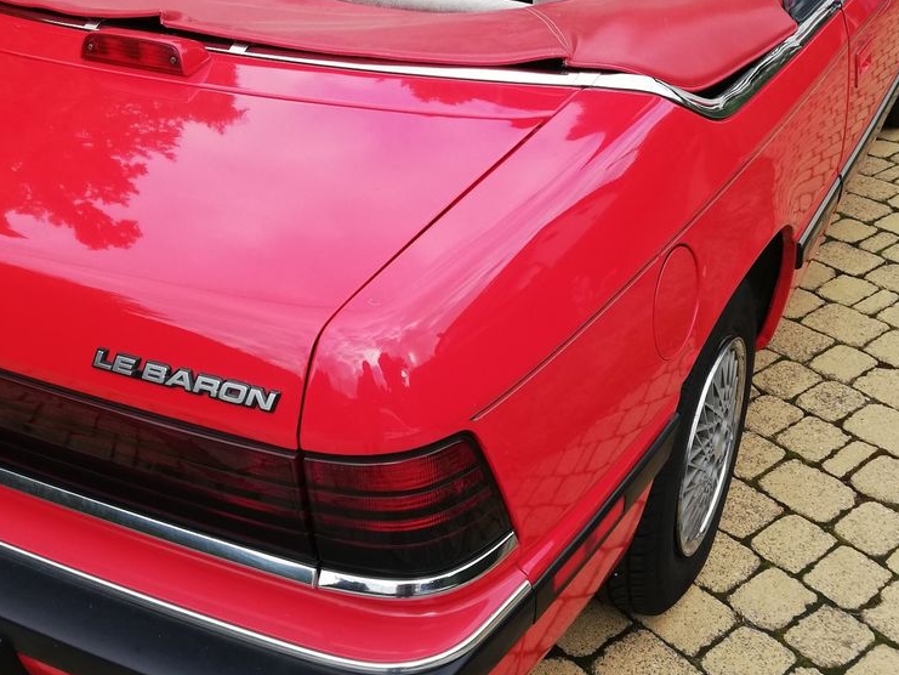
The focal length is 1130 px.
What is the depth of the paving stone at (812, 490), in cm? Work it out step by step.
Endpoints: (769, 472), (845, 510)
Actual span ~ 23.0 cm
Span in pixels = sqrt((845 - 769)**2 + (510 - 472)**2) = 85 px
Distance = focal length * actual span / span in pixels = 1130 * 23.0 / 85 = 305.8 cm
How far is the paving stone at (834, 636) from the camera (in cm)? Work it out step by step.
Endpoints: (807, 658), (851, 615)
Actual span ~ 14.2 cm
Span in pixels = sqrt((851 - 807)**2 + (658 - 615)**2) = 62 px
Distance = focal length * actual span / span in pixels = 1130 * 14.2 / 62 = 258.8 cm
